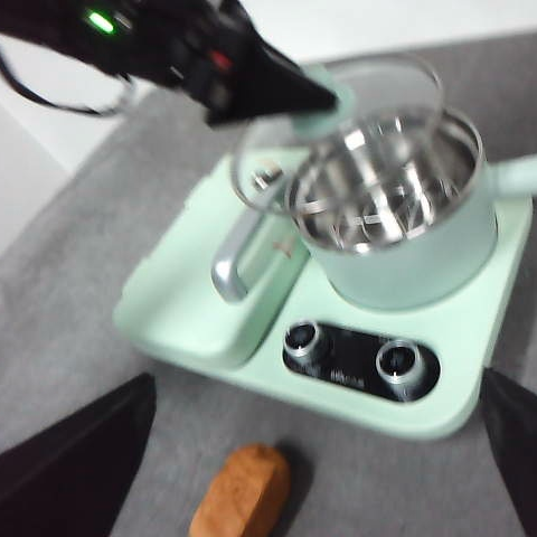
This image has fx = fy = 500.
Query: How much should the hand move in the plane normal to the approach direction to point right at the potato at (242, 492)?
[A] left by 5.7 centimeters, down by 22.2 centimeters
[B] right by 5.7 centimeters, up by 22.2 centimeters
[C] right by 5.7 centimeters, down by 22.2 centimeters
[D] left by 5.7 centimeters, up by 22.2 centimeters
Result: A
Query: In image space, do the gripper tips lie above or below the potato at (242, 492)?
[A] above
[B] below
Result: A
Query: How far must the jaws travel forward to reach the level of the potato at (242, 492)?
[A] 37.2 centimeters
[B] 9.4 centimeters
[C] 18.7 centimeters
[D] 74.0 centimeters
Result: C
